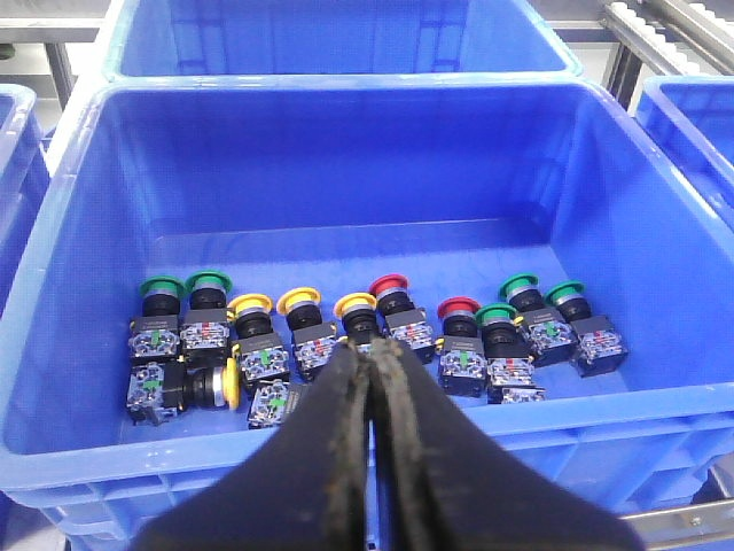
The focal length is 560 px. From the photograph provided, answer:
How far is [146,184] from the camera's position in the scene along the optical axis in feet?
1.646

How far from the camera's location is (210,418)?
41.8 centimetres

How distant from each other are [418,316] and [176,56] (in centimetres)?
48.9

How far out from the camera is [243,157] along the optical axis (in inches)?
19.73

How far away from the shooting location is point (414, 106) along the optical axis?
1.607 feet

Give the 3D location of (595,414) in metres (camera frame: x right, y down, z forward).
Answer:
(0.108, 0.078, 0.269)

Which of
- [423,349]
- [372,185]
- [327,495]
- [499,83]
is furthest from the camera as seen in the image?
[372,185]

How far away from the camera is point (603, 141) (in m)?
0.477

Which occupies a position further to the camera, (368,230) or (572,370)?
(368,230)

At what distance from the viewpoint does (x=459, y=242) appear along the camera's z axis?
0.577 metres

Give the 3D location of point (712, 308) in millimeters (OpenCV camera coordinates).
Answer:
(225, 38, 370)

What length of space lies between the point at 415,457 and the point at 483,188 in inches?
20.30

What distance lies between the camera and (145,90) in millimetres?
445

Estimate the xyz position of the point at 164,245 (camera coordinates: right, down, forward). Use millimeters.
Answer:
(-195, -5, 542)

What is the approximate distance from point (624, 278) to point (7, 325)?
1.404 feet

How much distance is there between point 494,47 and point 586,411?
52.7 cm

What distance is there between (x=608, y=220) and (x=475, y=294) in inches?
5.19

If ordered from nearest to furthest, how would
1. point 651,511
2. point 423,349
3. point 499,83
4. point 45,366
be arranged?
point 45,366 < point 651,511 < point 423,349 < point 499,83

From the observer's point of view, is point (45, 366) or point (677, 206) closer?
point (45, 366)

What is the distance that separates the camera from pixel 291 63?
0.788 metres

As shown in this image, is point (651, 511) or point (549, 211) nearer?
point (651, 511)

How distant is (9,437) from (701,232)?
16.10 inches

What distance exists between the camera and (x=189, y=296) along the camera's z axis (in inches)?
19.04
